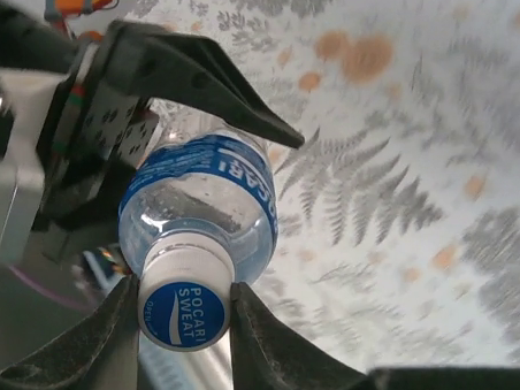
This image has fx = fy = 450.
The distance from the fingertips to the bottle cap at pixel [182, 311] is 2.0 centimetres.
